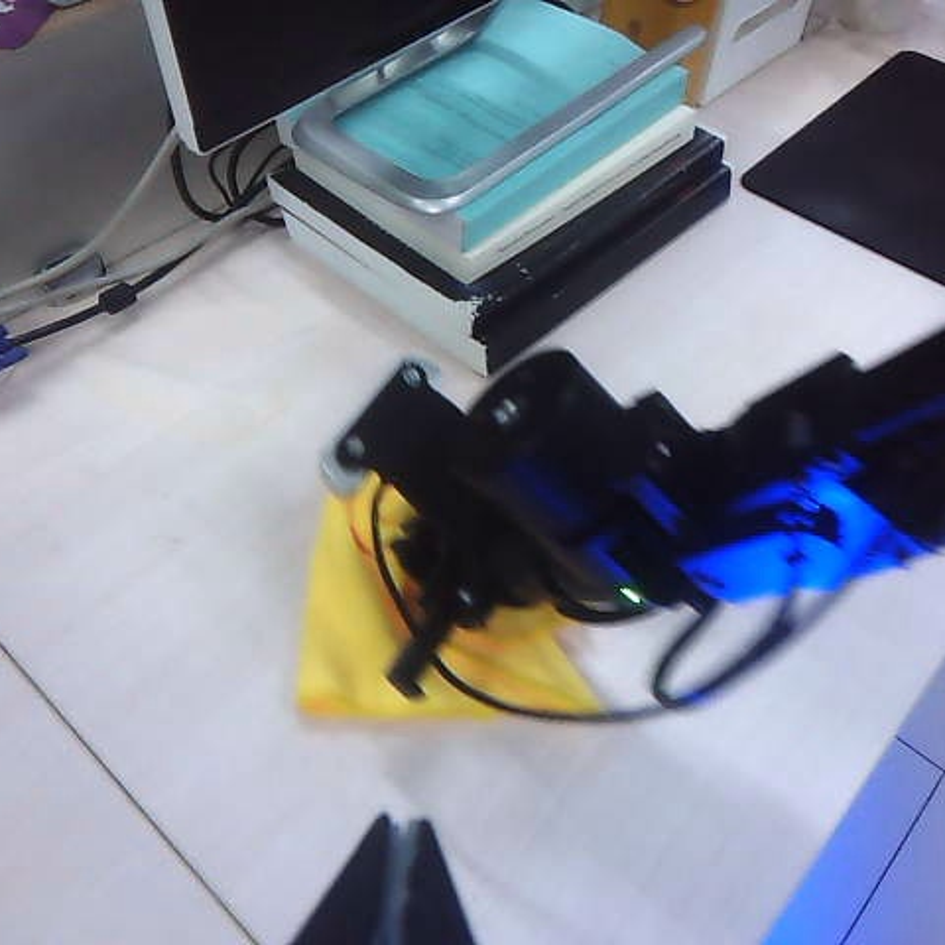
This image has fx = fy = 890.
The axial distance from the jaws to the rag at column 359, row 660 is 291 mm.
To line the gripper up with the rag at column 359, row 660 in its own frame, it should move 60 mm left and 227 mm down.
